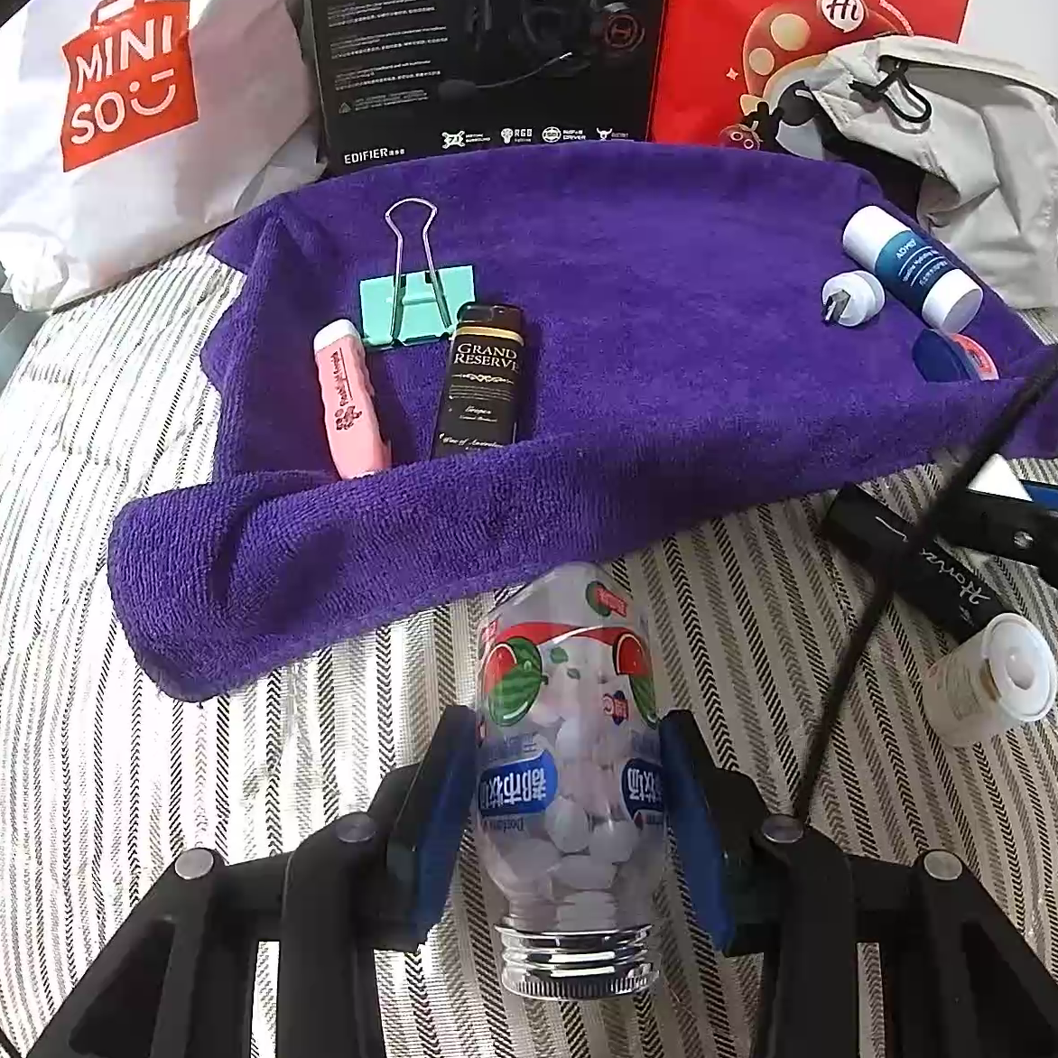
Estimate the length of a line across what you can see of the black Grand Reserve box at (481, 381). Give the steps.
Actual span ≈ 2.4 cm
Endpoints: (445, 376), (525, 389)
Apparent span = √((525 − 445)² + (389 − 376)²) = 81 px
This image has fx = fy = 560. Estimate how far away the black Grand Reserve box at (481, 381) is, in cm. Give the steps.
Distance from the camera = focal length × actual span / apparent span = 560 × 2.4 / 81 = 16.6 cm
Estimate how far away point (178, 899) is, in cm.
5.4
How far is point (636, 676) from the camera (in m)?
0.10
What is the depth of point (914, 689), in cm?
13.3
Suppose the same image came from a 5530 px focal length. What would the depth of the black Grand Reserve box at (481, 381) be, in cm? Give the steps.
Distance from the camera = focal length × actual span / apparent span = 5530 × 2.4 / 81 = 163.9 cm
